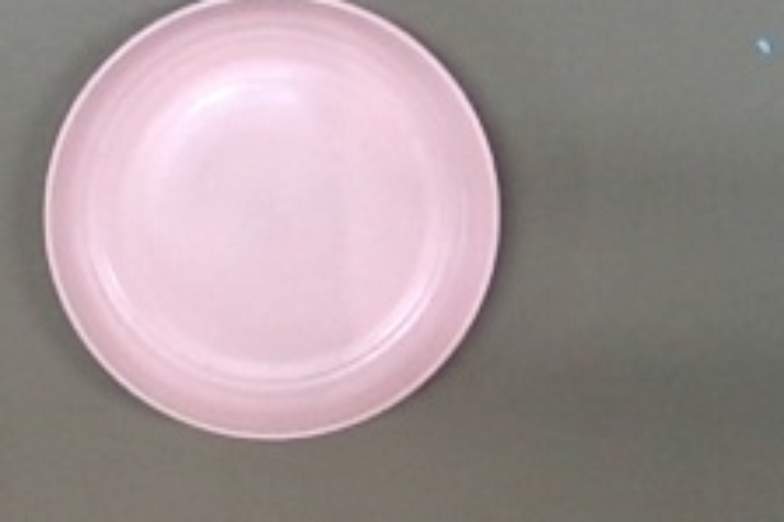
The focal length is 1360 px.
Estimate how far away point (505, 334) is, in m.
0.621
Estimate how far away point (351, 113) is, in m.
0.603
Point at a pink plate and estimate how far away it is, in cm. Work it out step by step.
Location: (274, 173)
Endpoints: (114, 56), (431, 374)
Size in pixels = √((431 - 114)² + (374 - 56)²) = 449 px
True size ≈ 20.0 cm
Distance from the camera = focal length · true size / size in pixels = 1360 · 20.0 / 449 = 60.6 cm
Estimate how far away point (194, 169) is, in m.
0.612
